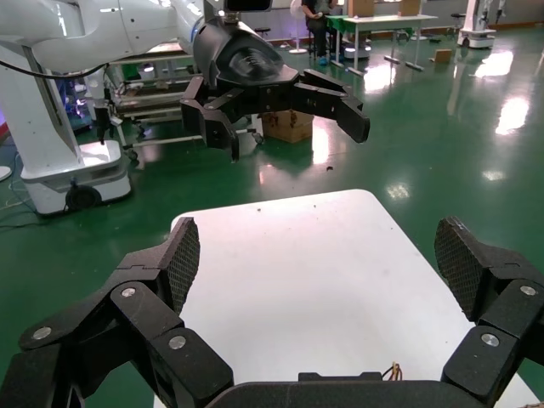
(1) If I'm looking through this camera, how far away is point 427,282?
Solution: It's roughly 734 millimetres from the lens.
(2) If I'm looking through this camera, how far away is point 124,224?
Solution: It's roughly 2231 millimetres from the lens.
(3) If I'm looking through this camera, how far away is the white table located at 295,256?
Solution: It's roughly 831 millimetres from the lens.
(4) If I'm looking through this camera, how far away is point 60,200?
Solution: It's roughly 2304 millimetres from the lens.
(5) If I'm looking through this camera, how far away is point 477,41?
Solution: It's roughly 5700 millimetres from the lens.
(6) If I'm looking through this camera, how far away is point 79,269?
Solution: It's roughly 1917 millimetres from the lens.
